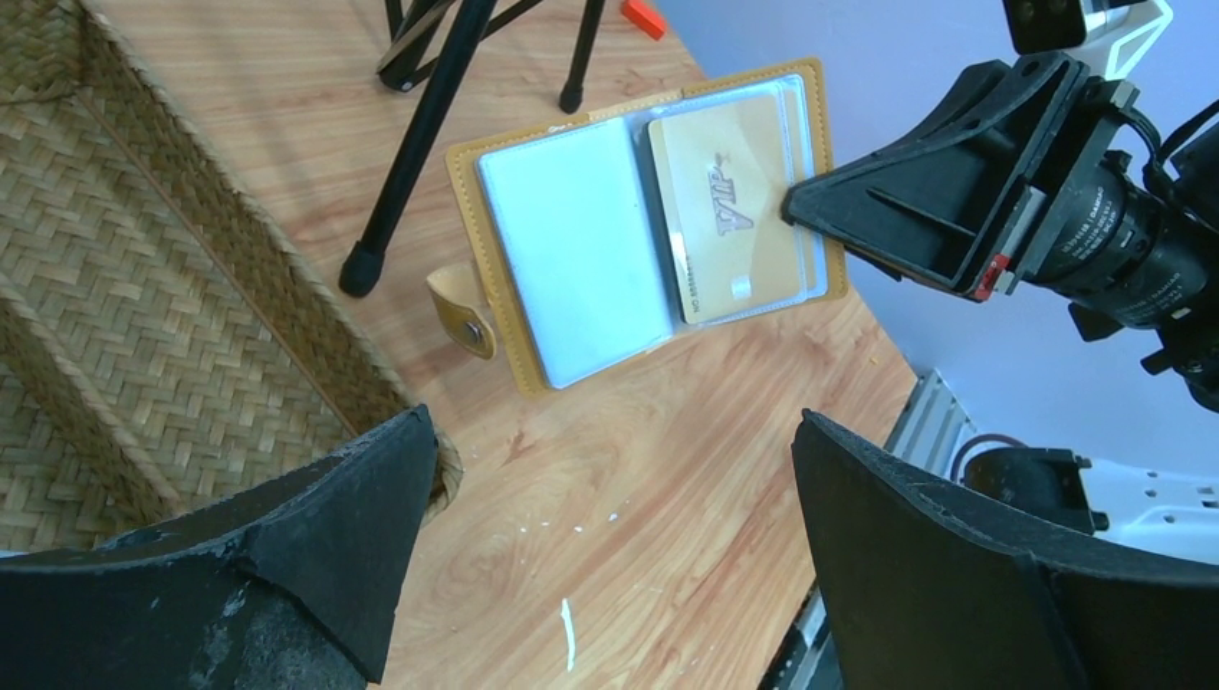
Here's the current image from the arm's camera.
Query: If the tan-gold credit card at <722, 154> and the card holder at <585, 209> were each laid flat in a case, which would need the longer case, the tan-gold credit card at <722, 154> or the card holder at <585, 209>?
Result: the card holder
Query: Two boxes are each made to snugly fit one item, the tan-gold credit card at <722, 154> or the card holder at <585, 209>. Which box is made for the tan-gold credit card at <722, 154>, the smaller box or the bigger box?
Result: the smaller box
